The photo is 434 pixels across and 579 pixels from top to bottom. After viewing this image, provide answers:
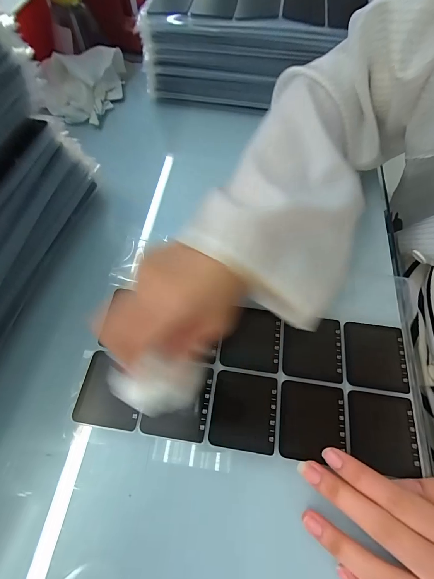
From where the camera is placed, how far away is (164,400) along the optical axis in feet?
0.70

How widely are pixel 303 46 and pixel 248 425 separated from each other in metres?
0.40

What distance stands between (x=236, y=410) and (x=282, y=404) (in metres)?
0.04

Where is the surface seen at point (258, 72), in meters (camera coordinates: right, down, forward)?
(0.051, -0.265, 0.348)

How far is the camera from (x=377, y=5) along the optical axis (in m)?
0.21

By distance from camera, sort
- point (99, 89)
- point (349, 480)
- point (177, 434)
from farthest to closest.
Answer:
point (99, 89) > point (177, 434) > point (349, 480)

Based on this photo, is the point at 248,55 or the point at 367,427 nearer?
the point at 367,427

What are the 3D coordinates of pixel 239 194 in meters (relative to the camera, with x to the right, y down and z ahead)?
(0.018, -0.074, 0.220)

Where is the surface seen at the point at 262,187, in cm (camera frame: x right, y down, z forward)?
(3.5, -7.9, 22.1)

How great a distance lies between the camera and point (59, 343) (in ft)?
1.05

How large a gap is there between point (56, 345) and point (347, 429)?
300 mm

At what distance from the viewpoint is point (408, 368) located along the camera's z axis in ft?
0.78

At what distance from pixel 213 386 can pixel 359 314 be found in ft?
0.48

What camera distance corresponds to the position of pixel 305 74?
24.6cm

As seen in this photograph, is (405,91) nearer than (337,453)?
No

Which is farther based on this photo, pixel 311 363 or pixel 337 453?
pixel 311 363

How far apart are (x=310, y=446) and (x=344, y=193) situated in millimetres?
199

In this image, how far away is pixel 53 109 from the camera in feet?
1.23

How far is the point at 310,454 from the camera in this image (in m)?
0.21

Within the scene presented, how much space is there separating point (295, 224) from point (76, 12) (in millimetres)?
472

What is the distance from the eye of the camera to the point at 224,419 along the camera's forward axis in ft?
0.73

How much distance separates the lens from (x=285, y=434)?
216 millimetres

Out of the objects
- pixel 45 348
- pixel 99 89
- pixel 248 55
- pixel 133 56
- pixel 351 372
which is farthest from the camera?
pixel 133 56
